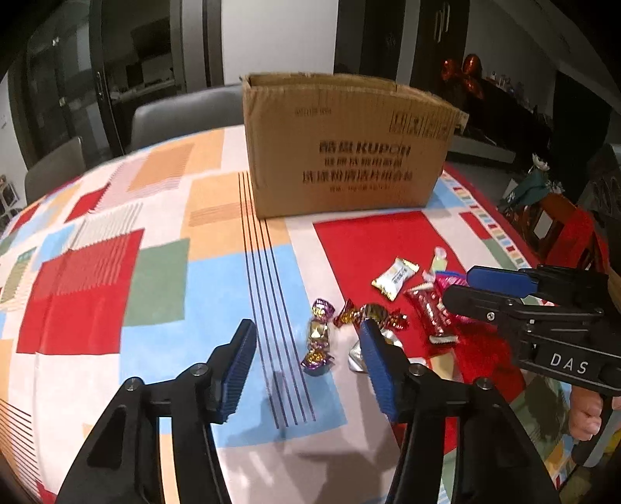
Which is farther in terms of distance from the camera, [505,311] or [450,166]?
[450,166]

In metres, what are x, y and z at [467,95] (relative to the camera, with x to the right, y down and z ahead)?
(1.688, -1.775, 1.607)

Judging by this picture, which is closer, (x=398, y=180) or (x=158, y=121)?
(x=398, y=180)

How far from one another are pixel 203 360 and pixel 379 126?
0.26 metres

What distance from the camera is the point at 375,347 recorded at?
95 millimetres

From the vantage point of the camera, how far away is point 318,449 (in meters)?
0.13

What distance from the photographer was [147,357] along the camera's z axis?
0.523ft

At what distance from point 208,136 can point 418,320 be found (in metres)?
0.55

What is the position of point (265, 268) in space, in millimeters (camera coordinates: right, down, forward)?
(-40, 5, 227)

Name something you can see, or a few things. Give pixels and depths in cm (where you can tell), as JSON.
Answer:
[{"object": "white-and-gold packet", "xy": [395, 277], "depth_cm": 21.2}, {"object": "red packet", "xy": [429, 310], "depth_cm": 18.4}, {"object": "open cardboard box", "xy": [342, 147], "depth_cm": 21.3}, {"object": "red-draped wooden chair", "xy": [566, 232]}, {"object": "purple-and-gold candy", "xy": [318, 337], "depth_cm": 16.8}]

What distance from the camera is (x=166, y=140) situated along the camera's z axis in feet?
1.65

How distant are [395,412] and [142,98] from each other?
3.62 m

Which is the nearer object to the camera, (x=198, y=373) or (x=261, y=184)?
(x=198, y=373)

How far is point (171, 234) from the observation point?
0.833 feet

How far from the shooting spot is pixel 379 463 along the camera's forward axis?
119mm

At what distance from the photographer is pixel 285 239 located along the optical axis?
0.25 m

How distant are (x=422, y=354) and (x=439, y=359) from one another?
0.02 metres

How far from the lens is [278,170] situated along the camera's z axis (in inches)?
8.71
